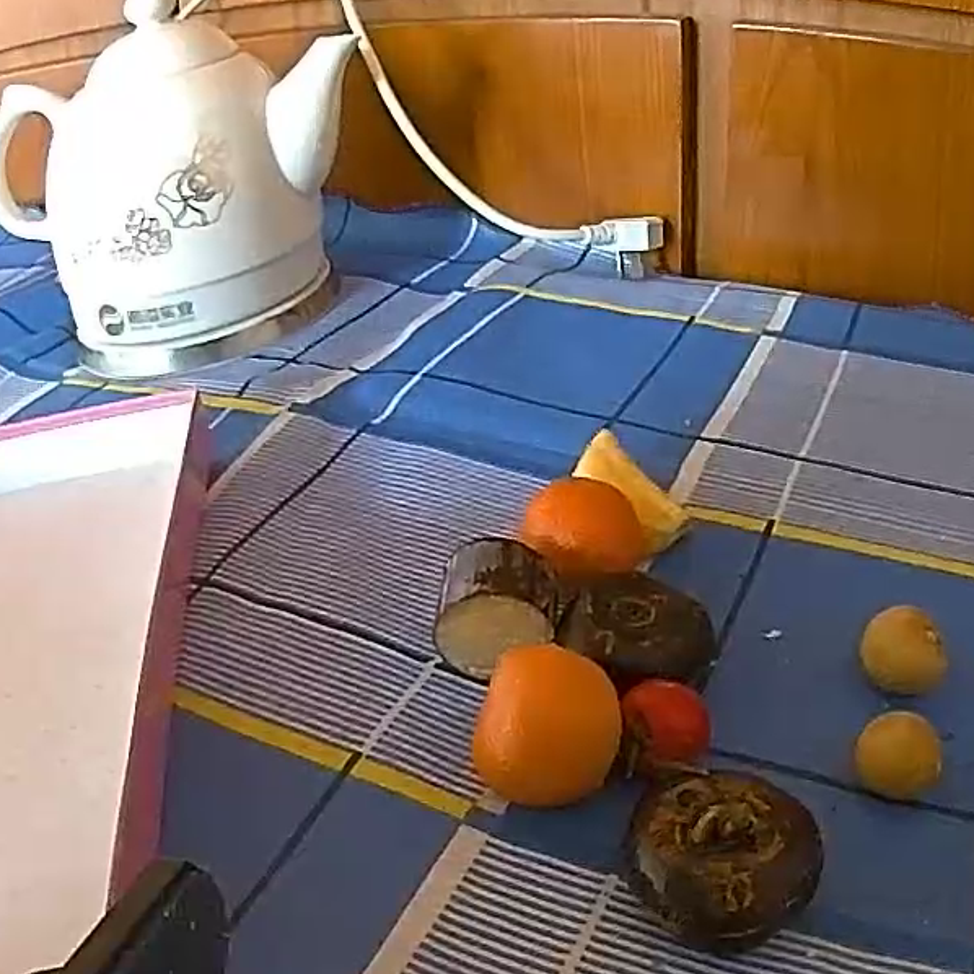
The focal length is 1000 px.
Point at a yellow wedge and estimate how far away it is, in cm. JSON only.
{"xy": [631, 473], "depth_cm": 34.2}
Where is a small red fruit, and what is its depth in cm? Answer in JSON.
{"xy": [666, 719], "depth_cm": 25.8}
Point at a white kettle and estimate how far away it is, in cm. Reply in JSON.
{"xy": [181, 212], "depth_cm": 42.1}
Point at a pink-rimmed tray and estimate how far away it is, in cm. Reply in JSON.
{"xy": [160, 668], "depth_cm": 26.8}
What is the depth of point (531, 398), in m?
0.428
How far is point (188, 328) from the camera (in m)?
0.457
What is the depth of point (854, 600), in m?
0.330
